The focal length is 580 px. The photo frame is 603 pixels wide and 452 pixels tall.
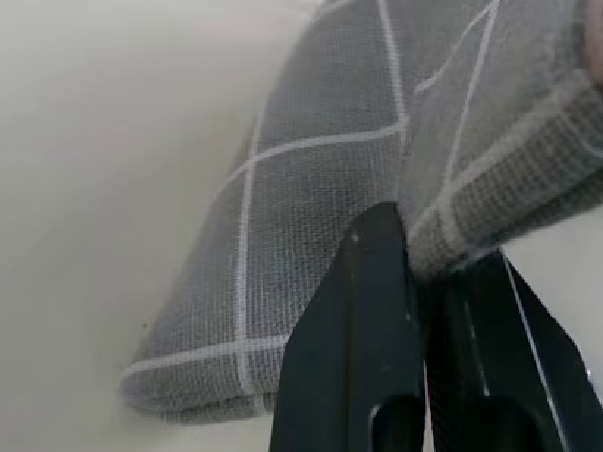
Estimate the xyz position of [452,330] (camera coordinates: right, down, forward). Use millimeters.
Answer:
(17, 12, 64)

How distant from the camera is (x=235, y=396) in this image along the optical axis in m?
0.105

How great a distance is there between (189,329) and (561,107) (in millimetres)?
82

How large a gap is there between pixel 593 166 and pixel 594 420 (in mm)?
26

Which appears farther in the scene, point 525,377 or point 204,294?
point 204,294

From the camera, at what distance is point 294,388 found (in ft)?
0.204

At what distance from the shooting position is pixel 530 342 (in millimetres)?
62

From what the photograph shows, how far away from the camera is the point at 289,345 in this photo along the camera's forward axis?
2.57 inches

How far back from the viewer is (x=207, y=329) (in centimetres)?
11.0

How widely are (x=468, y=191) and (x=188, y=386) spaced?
0.070m

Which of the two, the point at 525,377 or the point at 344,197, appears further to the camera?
the point at 344,197

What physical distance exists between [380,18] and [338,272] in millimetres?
84

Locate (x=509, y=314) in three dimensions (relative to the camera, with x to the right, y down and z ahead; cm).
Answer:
(2.3, 1.0, 6.4)

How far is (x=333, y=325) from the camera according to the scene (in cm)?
6.5

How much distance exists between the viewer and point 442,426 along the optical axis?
0.066m

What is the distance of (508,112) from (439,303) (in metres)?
0.024

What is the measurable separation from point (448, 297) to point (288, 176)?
62 mm

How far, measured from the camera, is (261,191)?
12.6 centimetres

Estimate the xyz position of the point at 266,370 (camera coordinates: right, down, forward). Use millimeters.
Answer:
(-6, 24, 101)

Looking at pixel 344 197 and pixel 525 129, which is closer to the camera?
pixel 525 129

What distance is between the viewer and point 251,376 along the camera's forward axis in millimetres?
102
